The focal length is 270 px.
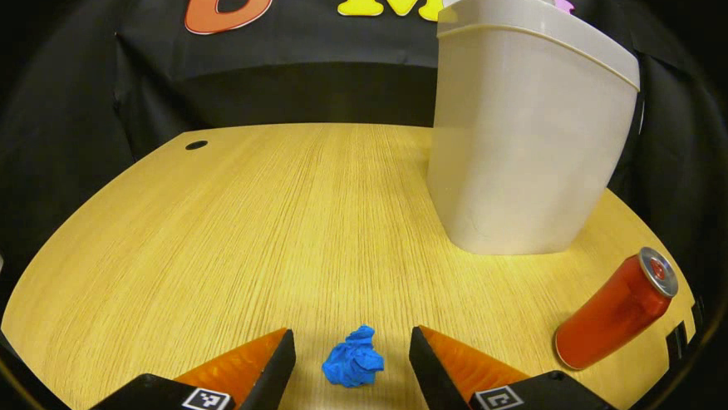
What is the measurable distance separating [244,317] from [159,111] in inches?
27.30

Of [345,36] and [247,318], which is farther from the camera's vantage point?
[345,36]

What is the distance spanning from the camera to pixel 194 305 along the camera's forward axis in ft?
0.521

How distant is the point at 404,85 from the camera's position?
1.785 feet

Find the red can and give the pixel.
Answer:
[614,309]

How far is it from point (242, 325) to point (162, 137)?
697mm

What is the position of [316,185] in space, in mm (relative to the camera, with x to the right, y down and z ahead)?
(-60, -29, 331)

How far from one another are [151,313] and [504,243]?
314mm

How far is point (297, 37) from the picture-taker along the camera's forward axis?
1.545 feet

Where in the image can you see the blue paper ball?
(353,358)

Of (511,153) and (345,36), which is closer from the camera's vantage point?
(511,153)

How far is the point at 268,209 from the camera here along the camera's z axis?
276 millimetres

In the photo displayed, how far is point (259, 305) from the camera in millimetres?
168

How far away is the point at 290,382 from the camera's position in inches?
4.74

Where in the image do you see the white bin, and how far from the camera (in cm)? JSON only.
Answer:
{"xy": [524, 130], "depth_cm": 16.0}

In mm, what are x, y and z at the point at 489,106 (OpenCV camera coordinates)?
(88, -81, 161)

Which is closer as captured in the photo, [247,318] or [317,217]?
[247,318]

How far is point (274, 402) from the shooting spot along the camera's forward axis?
0.279 ft

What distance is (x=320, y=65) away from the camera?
0.510 m

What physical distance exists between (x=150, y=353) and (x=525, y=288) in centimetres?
31.1

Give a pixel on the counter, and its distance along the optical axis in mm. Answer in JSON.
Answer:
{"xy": [258, 229], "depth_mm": 245}
